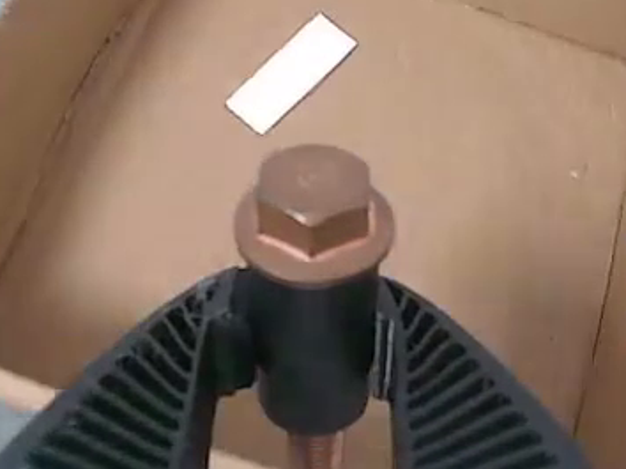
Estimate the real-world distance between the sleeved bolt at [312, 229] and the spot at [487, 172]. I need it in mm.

183 mm

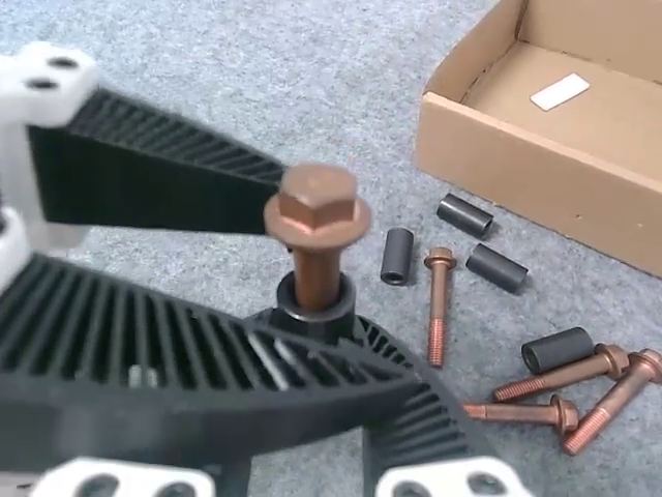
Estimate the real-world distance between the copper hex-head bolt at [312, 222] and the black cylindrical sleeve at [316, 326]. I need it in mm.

31 mm

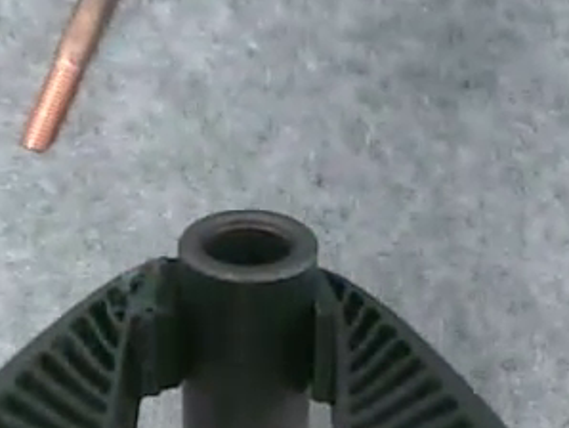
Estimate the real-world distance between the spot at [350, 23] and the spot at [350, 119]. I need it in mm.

32 mm

